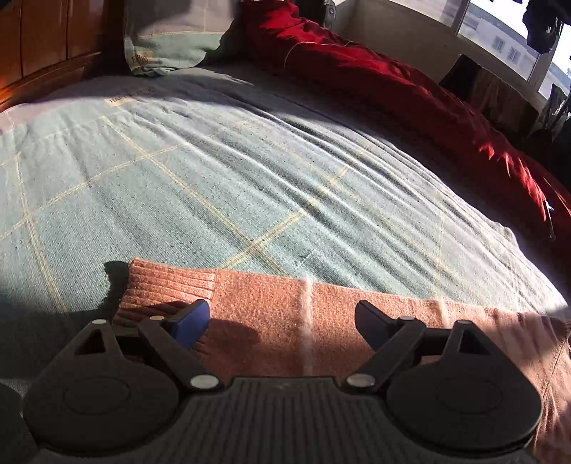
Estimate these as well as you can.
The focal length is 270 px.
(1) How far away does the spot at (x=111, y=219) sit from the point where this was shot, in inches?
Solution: 7.4 in or so.
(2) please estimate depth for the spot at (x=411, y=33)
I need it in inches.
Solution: About 56.5 in from the camera.
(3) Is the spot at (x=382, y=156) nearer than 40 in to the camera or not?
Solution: Yep
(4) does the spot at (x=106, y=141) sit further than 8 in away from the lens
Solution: Yep
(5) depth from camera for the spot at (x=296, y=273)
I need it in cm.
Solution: Roughly 20.8 cm from the viewpoint.
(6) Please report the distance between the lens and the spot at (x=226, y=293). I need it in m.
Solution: Somewhere near 0.170 m.
